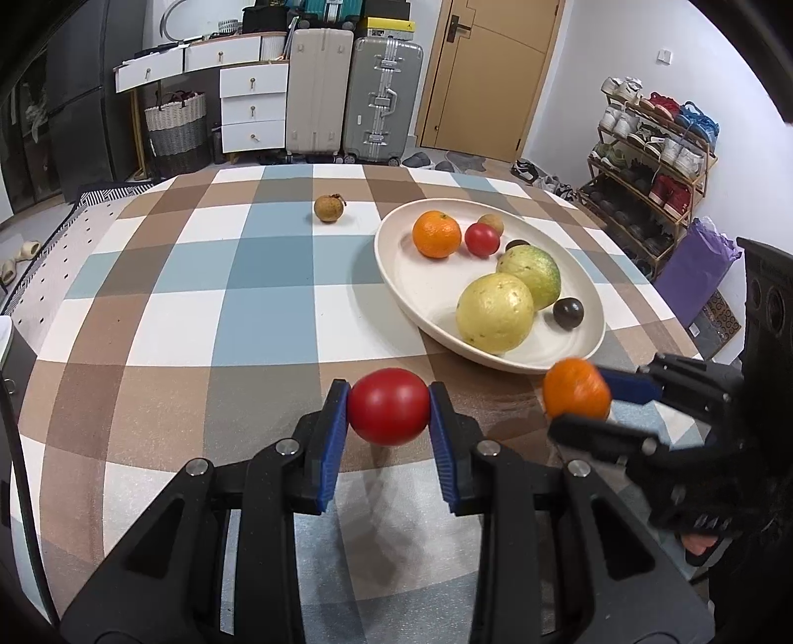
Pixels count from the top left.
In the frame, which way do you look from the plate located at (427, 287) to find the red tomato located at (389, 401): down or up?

down

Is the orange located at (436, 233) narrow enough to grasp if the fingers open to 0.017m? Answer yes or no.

no

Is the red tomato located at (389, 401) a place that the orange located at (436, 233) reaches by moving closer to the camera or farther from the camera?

closer

